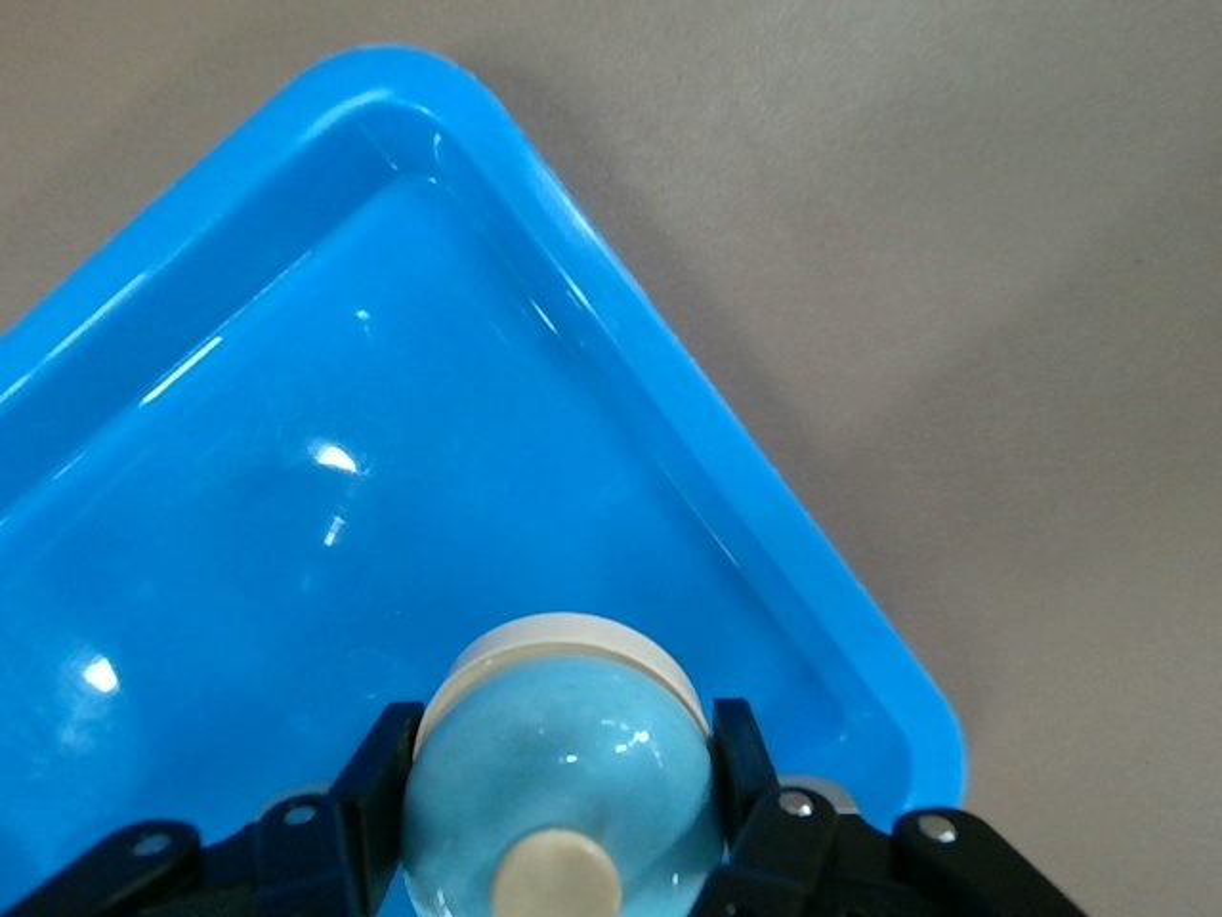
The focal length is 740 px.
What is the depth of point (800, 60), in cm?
20.7
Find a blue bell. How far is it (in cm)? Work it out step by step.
Location: (560, 772)
Edges: (413, 764), (713, 764)
Size in the image = 713 - 413 = 300 px
True size ≈ 5.2 cm
Distance from the camera = focal length × true size / size in the image = 740 × 5.2 / 300 = 12.8 cm
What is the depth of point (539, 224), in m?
0.185
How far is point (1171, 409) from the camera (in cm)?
21.6
